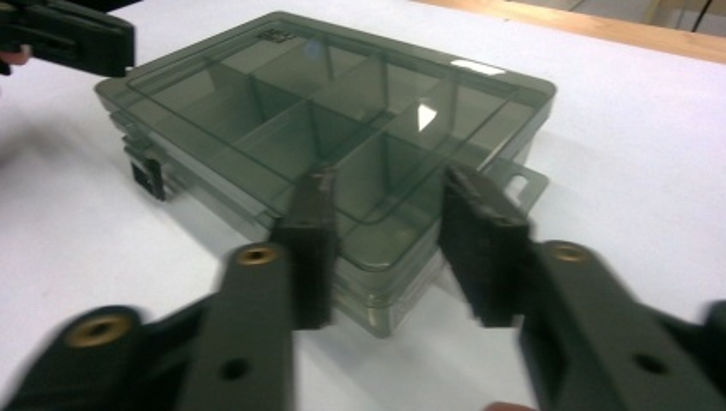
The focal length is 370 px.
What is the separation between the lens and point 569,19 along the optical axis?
0.371 m

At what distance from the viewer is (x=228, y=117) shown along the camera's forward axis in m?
0.211

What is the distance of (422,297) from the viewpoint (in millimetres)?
153

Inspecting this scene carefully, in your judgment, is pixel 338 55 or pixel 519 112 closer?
pixel 519 112

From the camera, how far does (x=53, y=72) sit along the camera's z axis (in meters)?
0.343

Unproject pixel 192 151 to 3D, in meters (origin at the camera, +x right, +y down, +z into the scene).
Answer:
(-0.074, -0.023, 0.162)

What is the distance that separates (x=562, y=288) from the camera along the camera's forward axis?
2.38 inches

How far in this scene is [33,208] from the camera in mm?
213

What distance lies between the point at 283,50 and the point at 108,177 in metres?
0.141

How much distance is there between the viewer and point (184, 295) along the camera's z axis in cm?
16.4

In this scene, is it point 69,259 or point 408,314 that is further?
point 69,259

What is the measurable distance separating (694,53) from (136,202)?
1.413 feet

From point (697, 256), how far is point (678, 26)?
1.463 metres

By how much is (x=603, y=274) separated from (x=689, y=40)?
0.386 metres

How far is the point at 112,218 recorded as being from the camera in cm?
20.1

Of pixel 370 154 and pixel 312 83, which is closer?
pixel 370 154

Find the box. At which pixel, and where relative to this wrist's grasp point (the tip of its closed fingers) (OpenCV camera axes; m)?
(324, 110), offset (-0.027, -0.053, 0.070)

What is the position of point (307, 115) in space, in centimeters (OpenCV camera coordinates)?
(-2.8, -4.6, 19.1)
